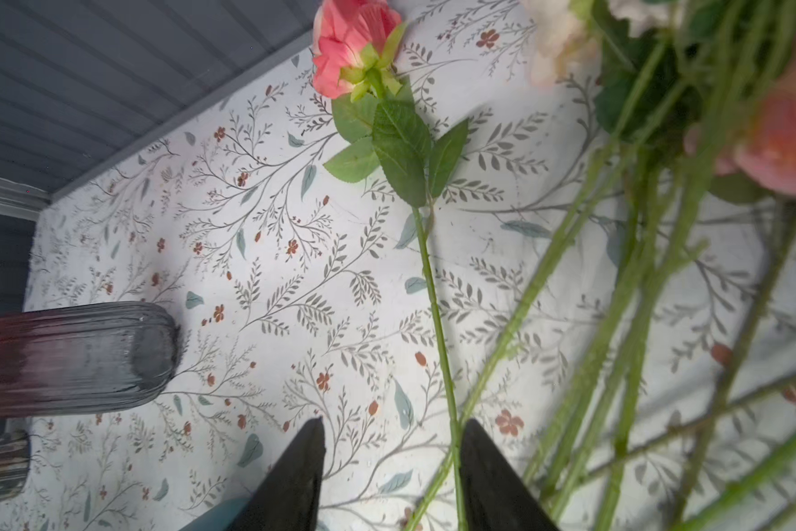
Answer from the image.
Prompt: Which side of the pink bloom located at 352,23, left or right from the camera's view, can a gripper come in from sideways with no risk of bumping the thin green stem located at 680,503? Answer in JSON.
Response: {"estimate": "left"}

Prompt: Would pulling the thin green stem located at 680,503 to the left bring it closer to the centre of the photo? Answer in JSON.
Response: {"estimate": "yes"}

